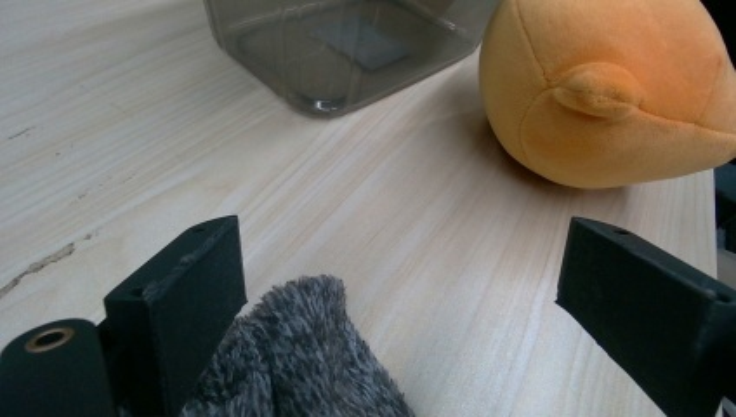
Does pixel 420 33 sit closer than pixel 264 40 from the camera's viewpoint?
No

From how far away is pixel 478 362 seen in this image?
0.505 ft

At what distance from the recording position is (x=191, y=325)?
72 mm

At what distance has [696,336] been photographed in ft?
0.199

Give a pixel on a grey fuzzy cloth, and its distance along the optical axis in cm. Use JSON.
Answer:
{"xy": [295, 357], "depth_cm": 11.7}

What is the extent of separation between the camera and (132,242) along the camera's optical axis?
0.542 ft

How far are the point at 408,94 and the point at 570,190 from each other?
0.124 meters

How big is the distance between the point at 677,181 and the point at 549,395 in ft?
0.629

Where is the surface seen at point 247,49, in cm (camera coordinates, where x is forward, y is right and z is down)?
(23.8, -7.7, -10.1)

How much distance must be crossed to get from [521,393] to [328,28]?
189 millimetres

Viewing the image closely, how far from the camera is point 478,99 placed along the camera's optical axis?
276mm

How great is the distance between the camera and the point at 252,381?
4.38 inches

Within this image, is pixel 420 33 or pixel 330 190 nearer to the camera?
pixel 330 190

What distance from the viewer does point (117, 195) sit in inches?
7.07

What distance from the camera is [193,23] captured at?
287mm

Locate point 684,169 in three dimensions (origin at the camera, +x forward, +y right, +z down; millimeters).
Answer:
(176, 149, -19)

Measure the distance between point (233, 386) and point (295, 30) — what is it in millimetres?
170

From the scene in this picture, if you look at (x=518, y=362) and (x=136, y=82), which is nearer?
(x=518, y=362)
